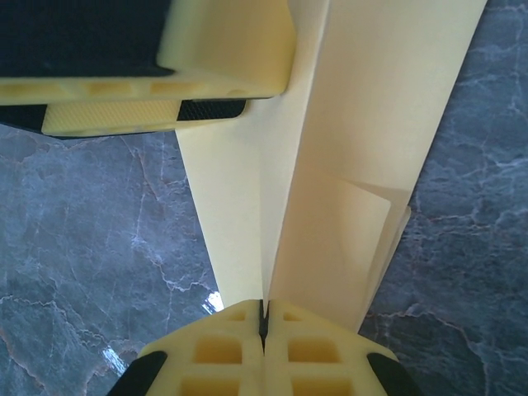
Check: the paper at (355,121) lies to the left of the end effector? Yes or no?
No.
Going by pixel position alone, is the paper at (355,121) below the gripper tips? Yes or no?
No.
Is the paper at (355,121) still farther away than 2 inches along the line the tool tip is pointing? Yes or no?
No.
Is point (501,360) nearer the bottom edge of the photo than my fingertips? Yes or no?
Yes.
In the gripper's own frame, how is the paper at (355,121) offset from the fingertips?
1.0 inches right / 2.0 inches up / 0.9 inches forward.
